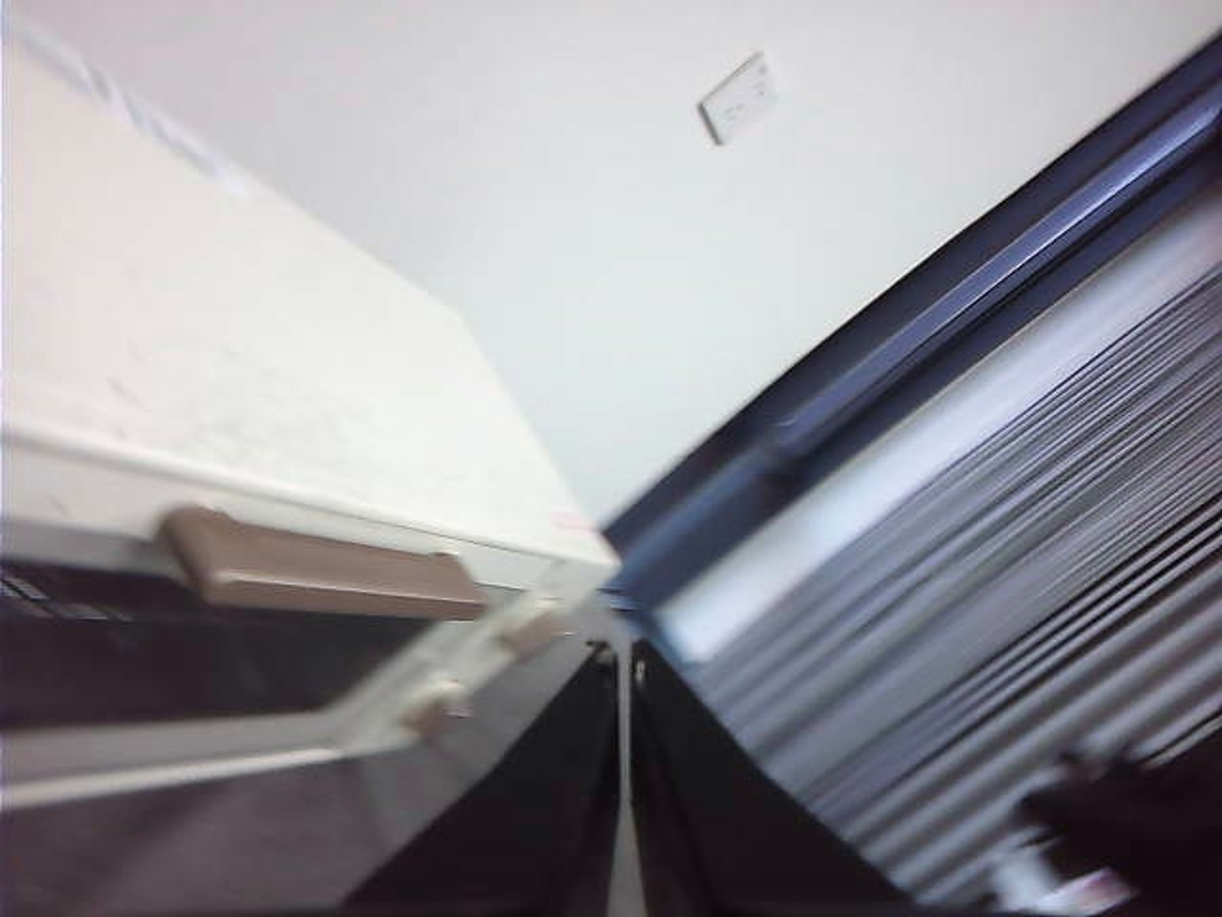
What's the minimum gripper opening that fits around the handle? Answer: Best guess: 0.025 m.
